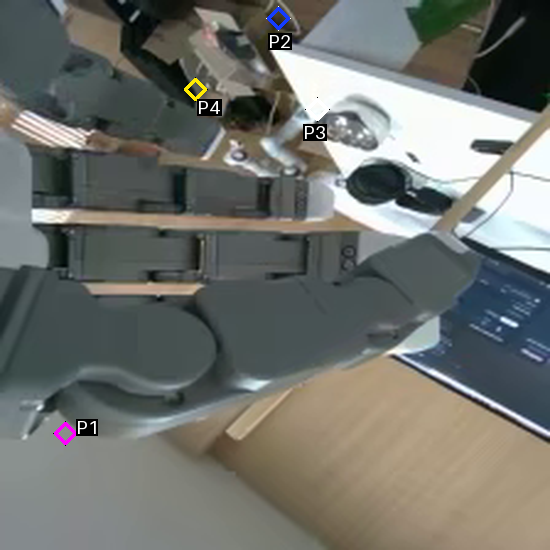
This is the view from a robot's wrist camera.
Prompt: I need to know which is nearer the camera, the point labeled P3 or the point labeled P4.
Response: point labeled P3

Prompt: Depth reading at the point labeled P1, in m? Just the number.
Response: 2.07

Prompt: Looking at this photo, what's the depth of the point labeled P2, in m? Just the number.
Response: 1.78

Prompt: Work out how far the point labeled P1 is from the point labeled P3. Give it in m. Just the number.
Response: 2.16

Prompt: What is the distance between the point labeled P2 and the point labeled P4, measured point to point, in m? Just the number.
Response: 0.74

